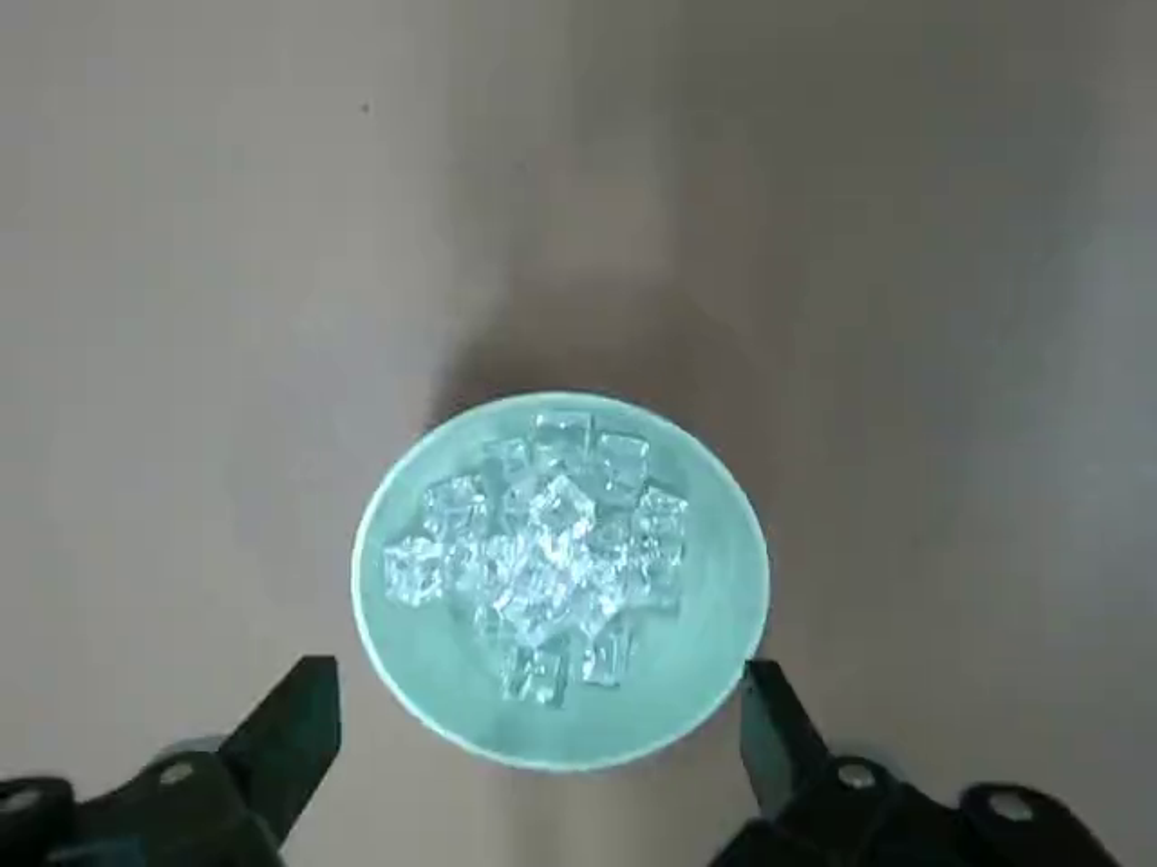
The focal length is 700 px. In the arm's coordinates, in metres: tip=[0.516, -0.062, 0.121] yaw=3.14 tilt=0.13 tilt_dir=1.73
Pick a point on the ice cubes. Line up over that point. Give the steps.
Ice cubes: pixel (552, 559)
Going straight down, the gripper lands at: (557, 514)
Gap right in the image ≈ -0.003 m
Gap up in the image ≈ -0.018 m
Image right, in the arm's axes = (cos(yaw), sin(yaw)) = (cos(3.14), sin(3.14)) = (-1.000, 0.002)
Image up, in the arm's axes = (-sin(yaw), cos(yaw)) = (-0.002, -1.000)
Move = gap right × image right + gap up × image up = -0.003 × (-1.000, 0.002) + (-0.018) × (-0.002, -1.000) = (0.003, 0.018) m
New position = tip + move = (0.516, -0.062) + (0.003, 0.018) = (0.519, -0.044) m
Distance to move = √(0.003² + 0.018²) = 0.018 m
Lined up before the move (within 0.02 m)? 0.018 < 0.02, so yes
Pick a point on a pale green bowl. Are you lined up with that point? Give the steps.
Pale green bowl: pixel (555, 730)
Going straight down, the gripper lands at: (557, 514)
Gap right in the image ≈ -0.002 m
Gap up in the image ≈ -0.082 m
Image right, in the arm's axes = (cos(yaw), sin(yaw)) = (cos(3.14), sin(3.14)) = (-1.000, 0.002)
Image up, in the arm's axes = (-sin(yaw), cos(yaw)) = (-0.002, -1.000)
Move = gap right × image right + gap up × image up = -0.002 × (-1.000, 0.002) + (-0.082) × (-0.002, -1.000) = (0.002, 0.082) m
New position = tip + move = (0.516, -0.062) + (0.002, 0.082) = (0.518, 0.020) m
Distance to move = √(0.002² + 0.082²) = 0.082 m
Lined up (within 0.02 m)? 0.082 ≥ 0.02, so no
